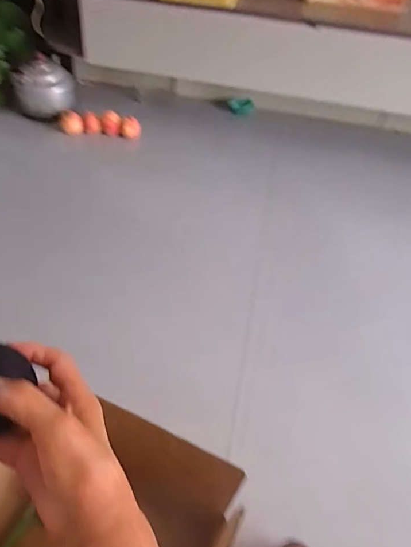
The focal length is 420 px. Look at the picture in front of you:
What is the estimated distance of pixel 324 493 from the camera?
2.797 feet

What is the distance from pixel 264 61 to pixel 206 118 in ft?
1.340

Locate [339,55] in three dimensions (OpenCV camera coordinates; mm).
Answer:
(357, -589, 1319)

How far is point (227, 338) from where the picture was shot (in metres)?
1.042

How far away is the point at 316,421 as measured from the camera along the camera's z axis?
947mm

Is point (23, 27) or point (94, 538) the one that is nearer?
point (94, 538)

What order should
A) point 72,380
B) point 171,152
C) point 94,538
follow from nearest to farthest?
point 94,538
point 72,380
point 171,152

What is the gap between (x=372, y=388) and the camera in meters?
0.968

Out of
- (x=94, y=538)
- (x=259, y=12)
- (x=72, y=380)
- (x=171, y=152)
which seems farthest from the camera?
(x=171, y=152)

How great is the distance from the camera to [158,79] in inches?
64.84

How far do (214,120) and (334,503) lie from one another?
1363 mm

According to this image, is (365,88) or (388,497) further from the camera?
(365,88)

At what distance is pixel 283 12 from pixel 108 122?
60.8cm

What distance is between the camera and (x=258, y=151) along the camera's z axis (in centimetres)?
153.3

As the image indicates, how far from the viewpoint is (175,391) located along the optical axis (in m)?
0.916

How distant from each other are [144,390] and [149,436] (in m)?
0.387

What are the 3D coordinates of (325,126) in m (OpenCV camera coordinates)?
(0.375, -0.462, 1.516)

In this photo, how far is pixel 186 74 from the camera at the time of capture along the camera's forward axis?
1.439m

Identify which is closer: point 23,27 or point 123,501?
point 123,501

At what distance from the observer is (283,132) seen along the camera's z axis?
5.050ft

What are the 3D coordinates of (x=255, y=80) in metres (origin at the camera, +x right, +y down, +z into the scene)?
(0.137, -0.569, 1.401)

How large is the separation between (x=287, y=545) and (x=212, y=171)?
3.870 feet

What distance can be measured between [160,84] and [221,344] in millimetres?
1097
